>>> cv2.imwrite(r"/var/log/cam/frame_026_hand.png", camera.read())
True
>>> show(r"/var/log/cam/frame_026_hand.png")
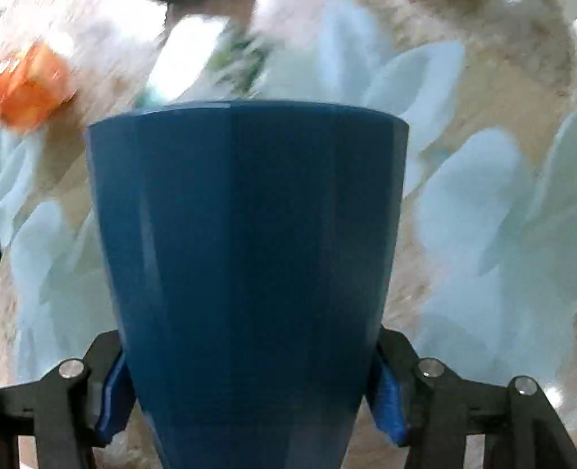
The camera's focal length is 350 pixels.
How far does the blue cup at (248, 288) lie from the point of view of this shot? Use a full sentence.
The blue cup at (248, 288) has a depth from the camera of 5.6 cm.
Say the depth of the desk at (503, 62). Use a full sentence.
The distance from the camera to the desk at (503, 62) is 21.5 cm.
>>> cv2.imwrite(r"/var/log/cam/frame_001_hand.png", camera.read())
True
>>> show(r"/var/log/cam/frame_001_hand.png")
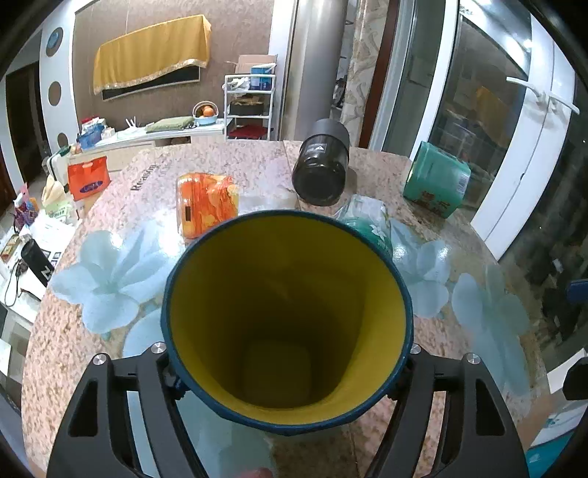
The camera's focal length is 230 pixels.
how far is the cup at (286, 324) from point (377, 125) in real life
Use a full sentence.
The vector from point (377, 125) to the cup at (286, 324) has a length of 160.8 cm.
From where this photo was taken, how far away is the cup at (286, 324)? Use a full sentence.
The distance between the lens and the cup at (286, 324) is 14.4 cm.
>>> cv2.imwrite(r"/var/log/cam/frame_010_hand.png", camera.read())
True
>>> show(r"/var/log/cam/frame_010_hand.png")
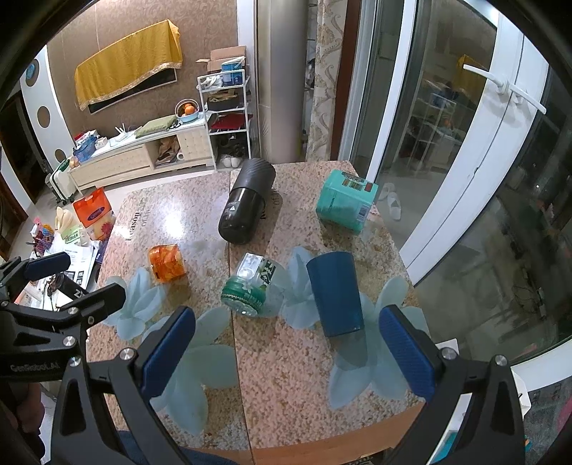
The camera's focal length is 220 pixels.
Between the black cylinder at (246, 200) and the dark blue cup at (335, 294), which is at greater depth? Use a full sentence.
Depth comparison of the black cylinder at (246, 200) and the dark blue cup at (335, 294): the farther is the black cylinder.
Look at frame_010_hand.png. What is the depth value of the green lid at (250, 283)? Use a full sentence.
The distance between the lens and the green lid at (250, 283) is 30.4 cm.
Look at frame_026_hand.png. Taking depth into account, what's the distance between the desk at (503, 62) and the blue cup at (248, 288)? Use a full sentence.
The Euclidean distance from the desk at (503, 62) to the blue cup at (248, 288) measures 28.0 cm.
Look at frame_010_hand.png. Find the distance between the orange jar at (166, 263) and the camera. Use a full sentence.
Relative to the camera, the orange jar at (166, 263) sits at a depth of 32.5 cm.
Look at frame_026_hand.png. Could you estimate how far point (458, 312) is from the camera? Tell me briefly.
The distance from the camera to point (458, 312) is 22.4 cm.
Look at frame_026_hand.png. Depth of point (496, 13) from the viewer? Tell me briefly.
Along the camera's viewing axis, point (496, 13) is 21.4 cm out.
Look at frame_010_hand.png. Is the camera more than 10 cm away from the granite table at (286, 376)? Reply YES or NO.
YES
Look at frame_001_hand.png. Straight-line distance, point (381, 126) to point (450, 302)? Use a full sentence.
In the real scene, point (381, 126) and point (450, 302) are separated by 150.5 cm, point to point.
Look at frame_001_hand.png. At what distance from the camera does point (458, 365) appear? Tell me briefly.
From the lens, point (458, 365) is about 6.0 cm away.
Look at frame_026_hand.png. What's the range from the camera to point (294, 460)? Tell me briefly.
Looking through the camera, point (294, 460) is about 7.4 cm away.
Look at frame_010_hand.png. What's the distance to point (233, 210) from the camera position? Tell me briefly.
From the lens, point (233, 210) is about 37.3 cm away.
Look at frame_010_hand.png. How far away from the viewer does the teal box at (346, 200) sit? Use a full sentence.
The camera is separated from the teal box at (346, 200) by 36.8 cm.
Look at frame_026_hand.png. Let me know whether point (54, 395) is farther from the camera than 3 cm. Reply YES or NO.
YES
